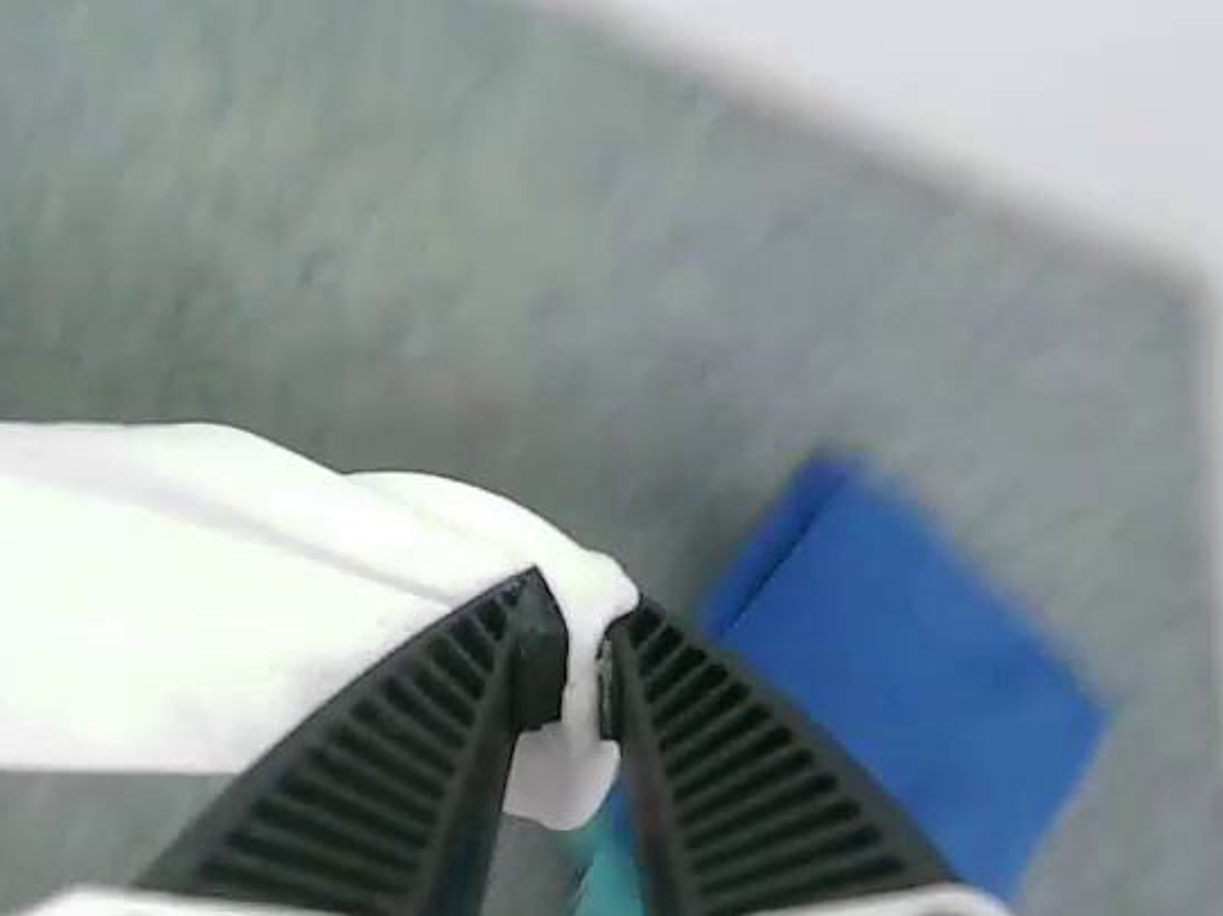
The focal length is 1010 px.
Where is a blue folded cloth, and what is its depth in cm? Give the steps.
Location: (901, 648)
Endpoints: (760, 525), (1062, 807)
Span in the image = sqrt((1062 - 760)^2 + (807 - 525)^2) = 413 px
Actual span: about 14.5 cm
Depth = focal length * actual span / span in the image = 1010 * 14.5 / 413 = 35.5 cm
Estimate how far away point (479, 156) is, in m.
0.432
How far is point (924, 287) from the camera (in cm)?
51.8
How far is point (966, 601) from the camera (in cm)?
38.0
